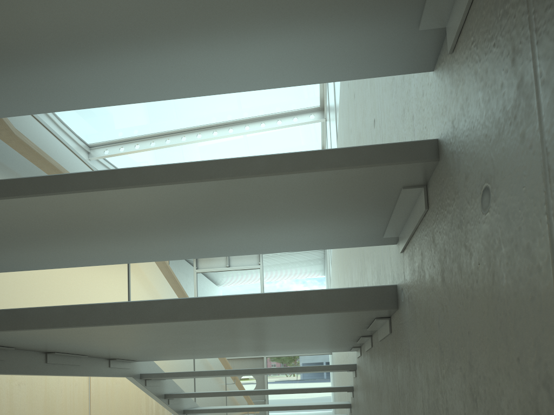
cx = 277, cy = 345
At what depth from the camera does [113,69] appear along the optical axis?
2.46ft

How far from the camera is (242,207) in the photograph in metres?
0.95

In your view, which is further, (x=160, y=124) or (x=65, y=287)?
(x=160, y=124)

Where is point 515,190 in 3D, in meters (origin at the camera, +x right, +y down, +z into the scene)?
(0.25, -0.16, 0.49)

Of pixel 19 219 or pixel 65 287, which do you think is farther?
pixel 65 287

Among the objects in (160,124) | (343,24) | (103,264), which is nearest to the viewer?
(343,24)

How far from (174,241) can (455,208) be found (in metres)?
0.70

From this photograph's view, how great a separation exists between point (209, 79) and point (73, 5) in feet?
0.75

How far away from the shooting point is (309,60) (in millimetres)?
747

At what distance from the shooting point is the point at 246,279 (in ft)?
44.2

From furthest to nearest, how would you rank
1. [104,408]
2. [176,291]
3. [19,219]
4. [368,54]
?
[104,408]
[176,291]
[19,219]
[368,54]

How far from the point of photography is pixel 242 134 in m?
8.49

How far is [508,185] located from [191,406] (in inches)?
163

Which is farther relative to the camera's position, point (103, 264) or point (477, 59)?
point (103, 264)

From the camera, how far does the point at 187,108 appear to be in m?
7.87

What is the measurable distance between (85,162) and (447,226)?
2.51m

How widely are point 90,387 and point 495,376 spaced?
9137 mm

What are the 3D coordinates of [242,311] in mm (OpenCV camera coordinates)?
(-100, -96, 1321)

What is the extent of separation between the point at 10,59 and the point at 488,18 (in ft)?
2.27

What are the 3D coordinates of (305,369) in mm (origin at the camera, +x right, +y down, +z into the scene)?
(193, 166, 3129)

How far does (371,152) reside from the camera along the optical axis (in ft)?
2.60

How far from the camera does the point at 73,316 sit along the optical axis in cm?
137

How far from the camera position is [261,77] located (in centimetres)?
78
